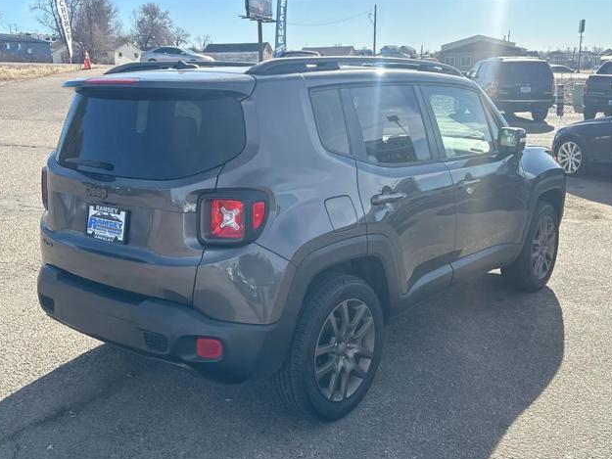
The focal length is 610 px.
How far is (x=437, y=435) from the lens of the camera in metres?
3.26

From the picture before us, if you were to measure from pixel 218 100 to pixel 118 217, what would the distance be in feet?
2.50

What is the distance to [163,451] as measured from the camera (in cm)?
306

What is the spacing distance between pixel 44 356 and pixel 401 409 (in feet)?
7.63

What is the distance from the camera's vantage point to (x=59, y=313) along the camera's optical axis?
3.28 metres

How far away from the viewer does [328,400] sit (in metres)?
3.30

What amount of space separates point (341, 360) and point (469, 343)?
4.62 feet

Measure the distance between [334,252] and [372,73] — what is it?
1234 millimetres

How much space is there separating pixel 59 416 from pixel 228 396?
934 mm

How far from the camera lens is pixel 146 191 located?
2882mm

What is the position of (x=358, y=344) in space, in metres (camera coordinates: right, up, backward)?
(0.30, -0.66, -3.50)

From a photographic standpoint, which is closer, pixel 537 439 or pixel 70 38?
pixel 537 439

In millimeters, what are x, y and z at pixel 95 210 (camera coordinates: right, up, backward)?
(-1082, 96, -3127)

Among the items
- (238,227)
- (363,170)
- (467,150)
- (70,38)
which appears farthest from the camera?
(70,38)

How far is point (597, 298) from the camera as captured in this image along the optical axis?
526 centimetres

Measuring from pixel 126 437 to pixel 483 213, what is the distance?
2.83 meters

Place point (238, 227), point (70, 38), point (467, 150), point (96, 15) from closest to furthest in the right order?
point (238, 227), point (467, 150), point (70, 38), point (96, 15)

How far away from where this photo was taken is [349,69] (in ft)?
11.8

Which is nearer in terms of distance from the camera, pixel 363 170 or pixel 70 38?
pixel 363 170

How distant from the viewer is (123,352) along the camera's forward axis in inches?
160

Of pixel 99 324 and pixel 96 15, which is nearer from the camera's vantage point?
pixel 99 324

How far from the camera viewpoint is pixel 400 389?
147 inches

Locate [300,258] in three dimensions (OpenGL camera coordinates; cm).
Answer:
(-3, -14, -296)
